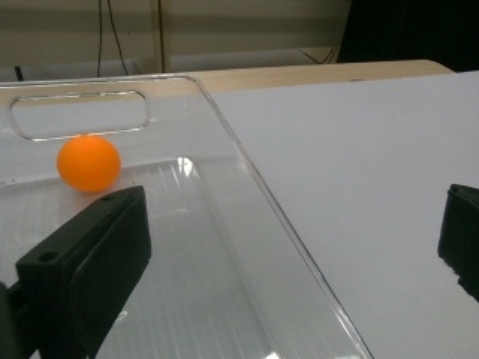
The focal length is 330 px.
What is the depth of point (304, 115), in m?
0.374
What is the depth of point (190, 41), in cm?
144.0
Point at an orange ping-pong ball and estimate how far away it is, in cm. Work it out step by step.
Location: (89, 159)
Edges: (67, 142), (110, 185)
Apparent span = sqrt((110 - 67)**2 + (185 - 142)**2) = 61 px
True span ~ 4.1 cm
Distance from the camera = focal length * true span / apparent span = 330 * 4.1 / 61 = 22.2 cm
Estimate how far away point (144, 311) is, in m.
0.186
